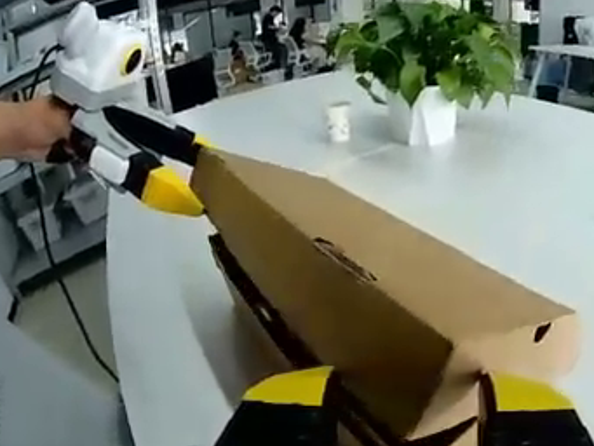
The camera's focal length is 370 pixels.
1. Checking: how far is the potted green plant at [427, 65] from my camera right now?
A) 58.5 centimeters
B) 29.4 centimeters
A
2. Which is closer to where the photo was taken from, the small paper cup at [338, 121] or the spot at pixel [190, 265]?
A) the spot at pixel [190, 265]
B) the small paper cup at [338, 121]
A
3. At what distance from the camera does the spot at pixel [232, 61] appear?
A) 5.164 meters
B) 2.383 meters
A
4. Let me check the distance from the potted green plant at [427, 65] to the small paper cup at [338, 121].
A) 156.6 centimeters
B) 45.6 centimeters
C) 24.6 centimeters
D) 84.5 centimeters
C
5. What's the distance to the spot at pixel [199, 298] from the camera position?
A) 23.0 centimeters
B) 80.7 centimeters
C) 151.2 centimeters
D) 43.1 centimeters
D
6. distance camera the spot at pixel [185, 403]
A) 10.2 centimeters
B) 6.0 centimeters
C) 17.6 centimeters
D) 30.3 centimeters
D
